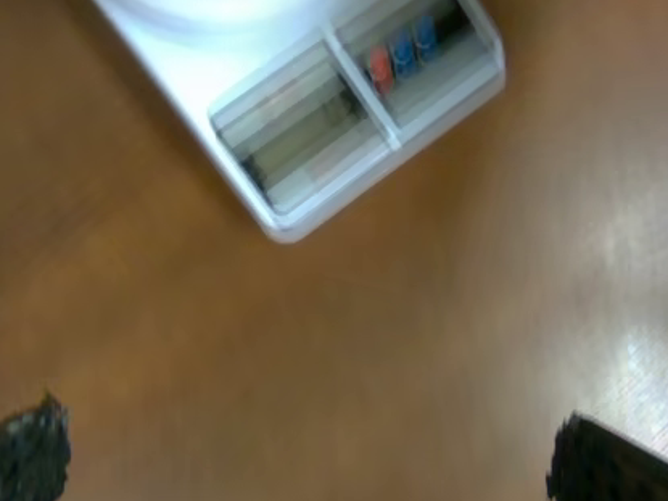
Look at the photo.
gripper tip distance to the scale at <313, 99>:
18.4 cm.
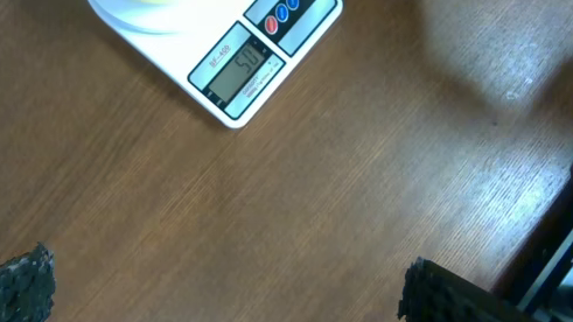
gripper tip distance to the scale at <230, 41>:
25.4 cm.
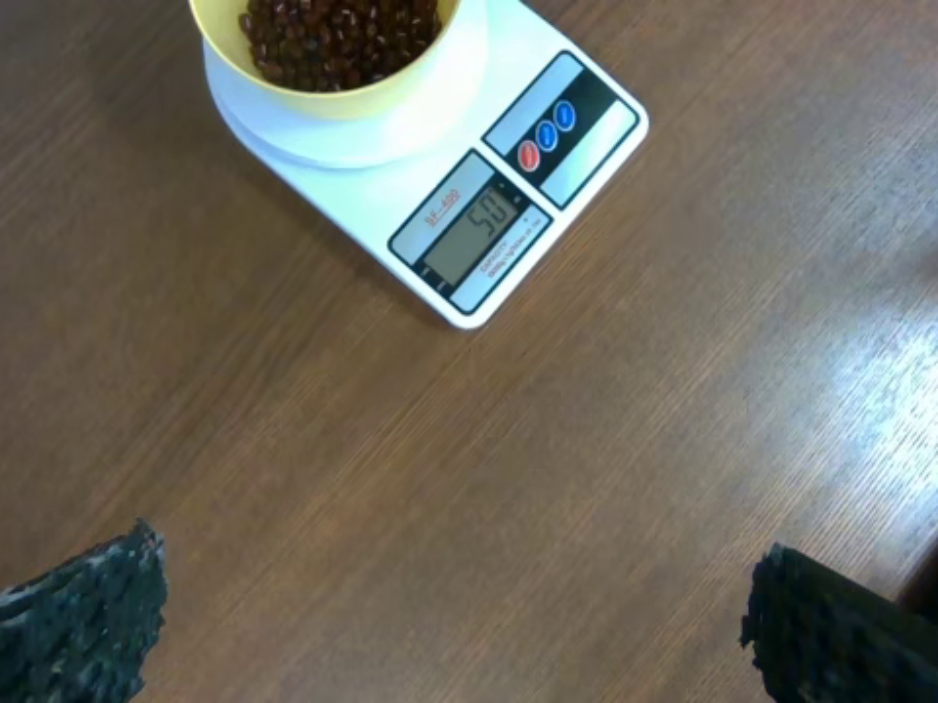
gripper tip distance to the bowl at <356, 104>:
23.3 cm.
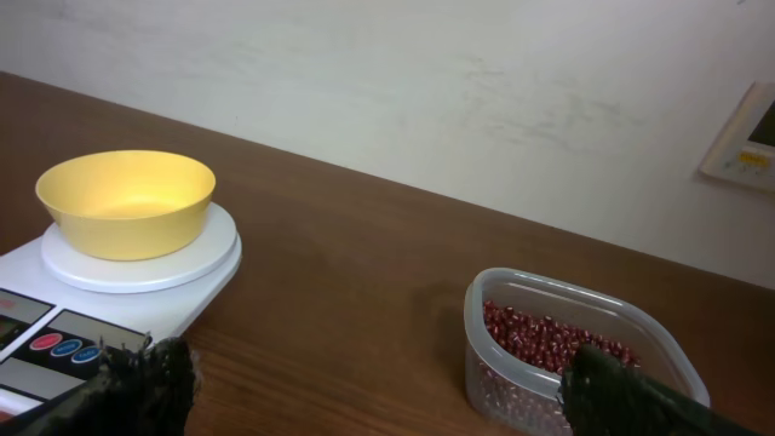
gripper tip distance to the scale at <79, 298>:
28.0 cm.
